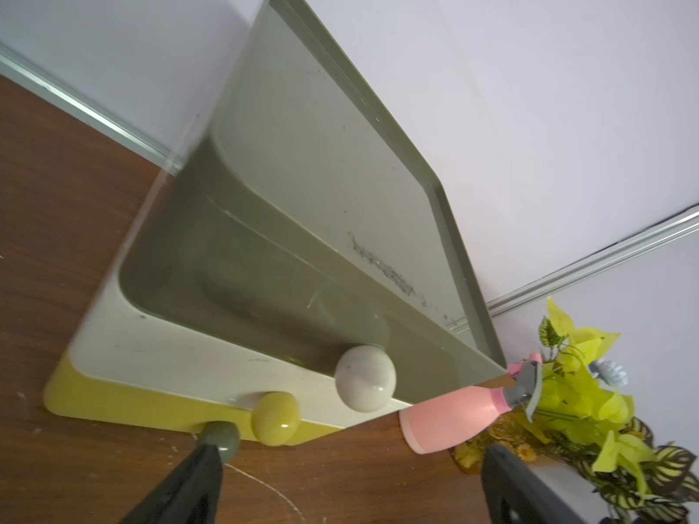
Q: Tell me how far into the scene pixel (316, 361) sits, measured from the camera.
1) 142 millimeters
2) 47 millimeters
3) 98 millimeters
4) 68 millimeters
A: 1
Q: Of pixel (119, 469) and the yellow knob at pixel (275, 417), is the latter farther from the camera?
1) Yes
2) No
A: 2
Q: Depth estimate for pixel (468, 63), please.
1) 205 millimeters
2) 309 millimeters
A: 2
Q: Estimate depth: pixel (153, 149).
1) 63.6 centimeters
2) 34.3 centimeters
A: 2
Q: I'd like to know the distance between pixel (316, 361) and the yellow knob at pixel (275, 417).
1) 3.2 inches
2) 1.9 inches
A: 2
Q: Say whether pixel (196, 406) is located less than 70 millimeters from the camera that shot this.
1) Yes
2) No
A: 2
